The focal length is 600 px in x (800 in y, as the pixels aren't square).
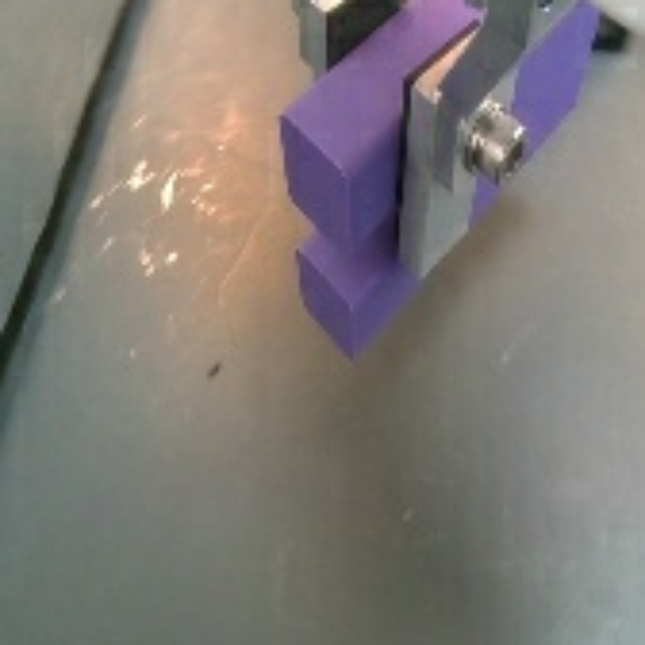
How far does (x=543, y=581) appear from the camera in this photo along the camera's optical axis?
17.2 cm

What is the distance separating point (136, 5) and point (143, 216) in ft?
0.330

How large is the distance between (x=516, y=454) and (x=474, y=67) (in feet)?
0.361

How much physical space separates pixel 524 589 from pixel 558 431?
0.131 feet

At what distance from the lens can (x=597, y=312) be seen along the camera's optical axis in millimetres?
204

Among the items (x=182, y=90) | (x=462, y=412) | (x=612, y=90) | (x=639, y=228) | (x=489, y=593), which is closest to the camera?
(x=489, y=593)

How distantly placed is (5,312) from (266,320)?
0.299ft

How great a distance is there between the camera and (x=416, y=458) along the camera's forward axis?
7.47 inches

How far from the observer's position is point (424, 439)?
0.192 m

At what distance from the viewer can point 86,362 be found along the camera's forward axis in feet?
0.707

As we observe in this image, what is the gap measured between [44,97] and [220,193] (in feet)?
0.248

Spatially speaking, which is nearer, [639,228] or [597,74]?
[639,228]

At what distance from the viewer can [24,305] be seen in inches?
8.95

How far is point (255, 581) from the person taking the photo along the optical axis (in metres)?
0.180

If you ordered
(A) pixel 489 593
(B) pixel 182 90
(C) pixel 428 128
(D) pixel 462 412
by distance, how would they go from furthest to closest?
(B) pixel 182 90
(D) pixel 462 412
(A) pixel 489 593
(C) pixel 428 128

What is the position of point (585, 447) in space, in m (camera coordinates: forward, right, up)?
(0.186, 0.083, -0.030)

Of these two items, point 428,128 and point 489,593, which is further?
point 489,593

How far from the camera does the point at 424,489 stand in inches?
7.32

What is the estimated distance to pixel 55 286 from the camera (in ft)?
0.754

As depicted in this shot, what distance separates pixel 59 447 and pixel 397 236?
0.128 metres

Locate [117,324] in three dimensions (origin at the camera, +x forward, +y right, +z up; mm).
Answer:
(221, -74, 0)

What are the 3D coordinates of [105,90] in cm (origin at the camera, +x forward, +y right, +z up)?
(27.0, -9.6, 7.8)
